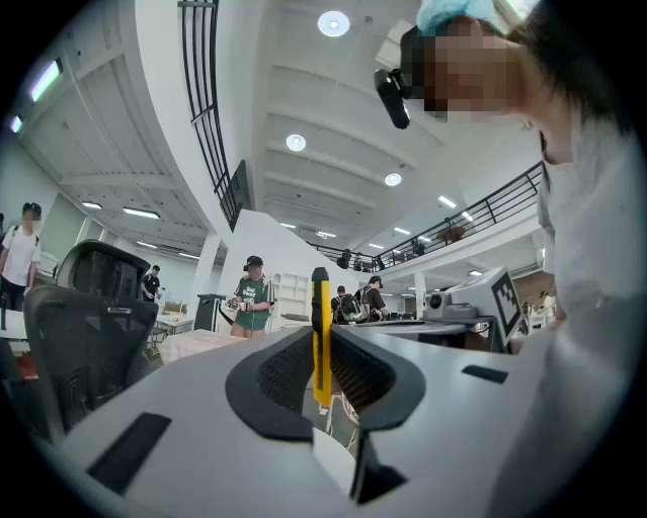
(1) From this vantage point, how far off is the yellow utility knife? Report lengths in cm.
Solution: 11 cm
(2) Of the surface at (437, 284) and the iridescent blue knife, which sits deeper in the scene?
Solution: no iridescent blue knife in this image
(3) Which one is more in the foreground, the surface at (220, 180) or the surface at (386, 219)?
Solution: the surface at (220, 180)
